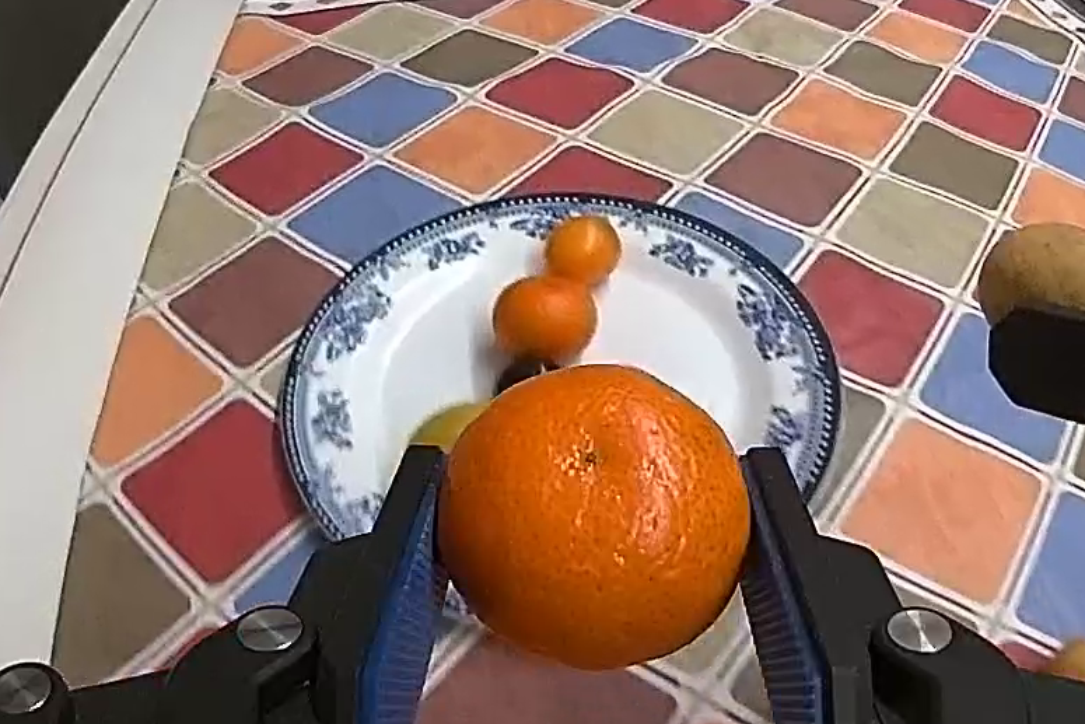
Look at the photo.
the orange at (590, 510) span across: 4 cm
camera-to-blue-and-white plate at (699, 307) distance: 37 cm
the orange at (590, 510) depth estimate: 9 cm
